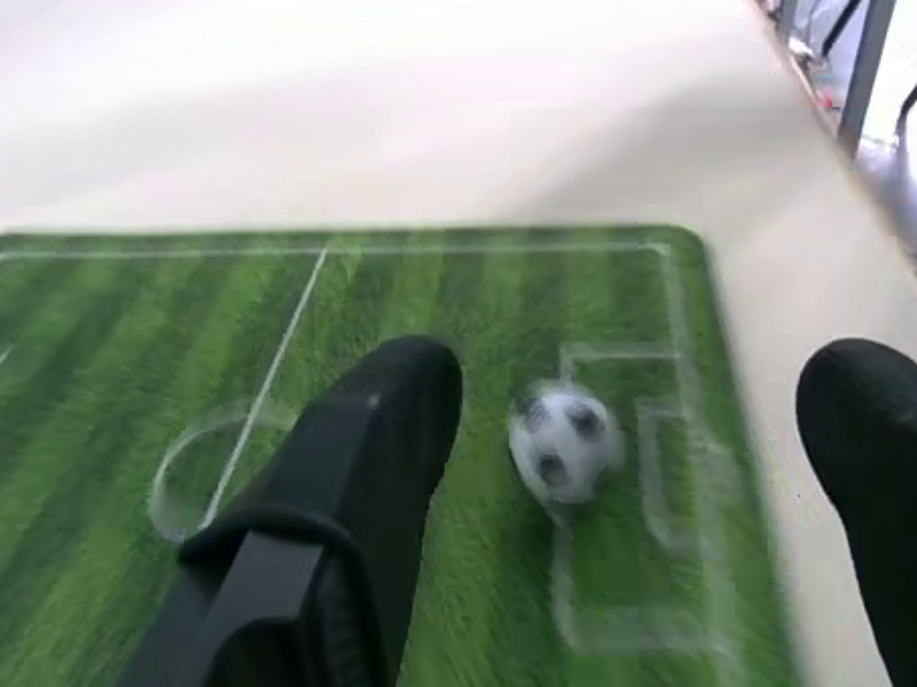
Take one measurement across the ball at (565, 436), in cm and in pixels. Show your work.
Actual span ≈ 2.4 cm
Edges: (522, 480), (601, 401)
Span in pixels = sqrt((601 - 522)^2 + (480 - 401)^2) = 112 px
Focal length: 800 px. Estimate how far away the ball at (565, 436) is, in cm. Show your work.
Depth = focal length * actual span / span in pixels = 800 * 2.4 / 112 = 17.1 cm
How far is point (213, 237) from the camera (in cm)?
26.6
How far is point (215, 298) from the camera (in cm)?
23.8
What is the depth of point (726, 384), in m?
0.20
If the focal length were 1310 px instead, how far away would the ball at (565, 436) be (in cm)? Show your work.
Depth = focal length * actual span / span in pixels = 1310 * 2.4 / 112 = 28.1 cm
